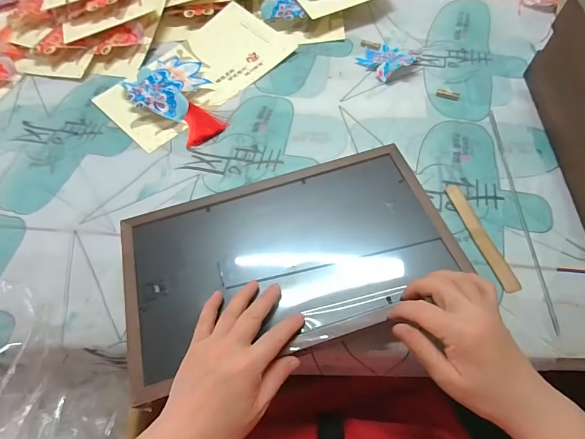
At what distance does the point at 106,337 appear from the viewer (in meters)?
0.378

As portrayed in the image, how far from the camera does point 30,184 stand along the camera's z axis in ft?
1.596

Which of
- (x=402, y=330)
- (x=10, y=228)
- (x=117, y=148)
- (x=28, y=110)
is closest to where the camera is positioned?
(x=402, y=330)

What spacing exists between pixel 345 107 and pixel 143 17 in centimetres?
41.8

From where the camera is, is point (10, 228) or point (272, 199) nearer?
point (272, 199)

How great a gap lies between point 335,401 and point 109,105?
1.890 feet

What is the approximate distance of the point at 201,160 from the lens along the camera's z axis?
49.7cm

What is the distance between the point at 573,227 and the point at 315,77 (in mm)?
429

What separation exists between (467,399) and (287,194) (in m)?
0.267

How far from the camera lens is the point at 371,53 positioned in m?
0.607

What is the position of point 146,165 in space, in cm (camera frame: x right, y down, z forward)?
(-21.1, -7.9, 49.3)

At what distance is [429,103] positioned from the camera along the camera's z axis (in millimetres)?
534

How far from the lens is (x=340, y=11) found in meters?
0.646

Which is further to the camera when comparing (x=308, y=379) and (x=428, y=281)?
(x=308, y=379)

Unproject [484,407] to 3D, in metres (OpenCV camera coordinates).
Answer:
(0.146, 0.143, 0.259)

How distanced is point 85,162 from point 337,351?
0.446 m

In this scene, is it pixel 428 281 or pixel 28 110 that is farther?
pixel 28 110

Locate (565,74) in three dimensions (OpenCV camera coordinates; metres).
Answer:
(0.361, -0.191, 0.450)

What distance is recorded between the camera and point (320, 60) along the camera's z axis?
604 millimetres

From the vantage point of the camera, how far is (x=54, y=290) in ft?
1.317

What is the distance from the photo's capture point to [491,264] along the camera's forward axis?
393mm

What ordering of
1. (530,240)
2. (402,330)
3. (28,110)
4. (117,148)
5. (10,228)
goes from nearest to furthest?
1. (402,330)
2. (530,240)
3. (10,228)
4. (117,148)
5. (28,110)

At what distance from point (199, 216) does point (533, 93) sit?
0.542 m
